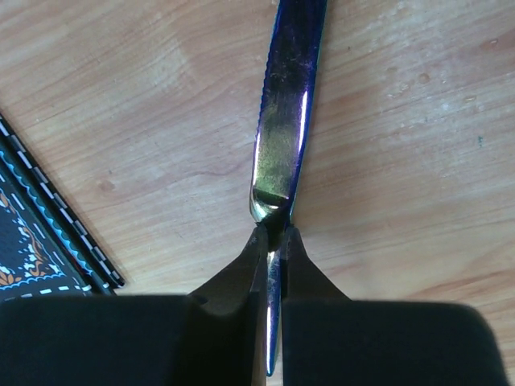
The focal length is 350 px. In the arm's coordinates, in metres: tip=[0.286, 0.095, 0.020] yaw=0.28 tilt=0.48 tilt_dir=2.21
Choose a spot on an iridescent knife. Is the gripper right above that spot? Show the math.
Iridescent knife: pixel (299, 20)
Where the gripper would land: (281, 230)
Error right in the picture ~ 0.009 m
Error up in the picture ~ 0.084 m
Picture right, in the arm's axes = (cos(yaw), sin(yaw)) = (cos(0.28), sin(0.28)) = (0.961, 0.276)
Picture up, in the arm's axes = (-sin(yaw), cos(yaw)) = (-0.276, 0.961)
Move = error right * picture right + error up * picture up = 0.009 * (0.961, 0.276) + 0.084 * (-0.276, 0.961) = (-0.015, 0.083) m
Goal = tip + move = (0.286, 0.095) + (-0.015, 0.083) = (0.271, 0.178) m
Length of the move = sqrt((-0.015)**2 + 0.083**2) = 0.084 m
Lined up (within 0.02 m)? 0.084 >= 0.02, so no
